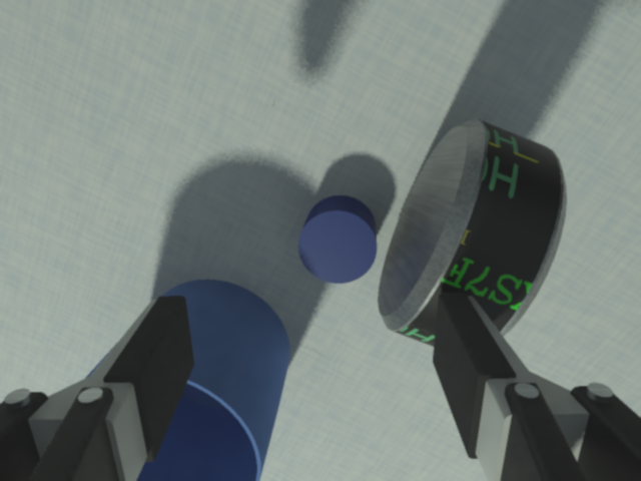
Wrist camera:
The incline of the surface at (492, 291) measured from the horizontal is 1 deg.
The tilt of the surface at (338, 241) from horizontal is 0 deg.
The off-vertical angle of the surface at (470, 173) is 30 deg.
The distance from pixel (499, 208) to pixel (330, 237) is 3 inches.
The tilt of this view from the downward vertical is 23 deg.
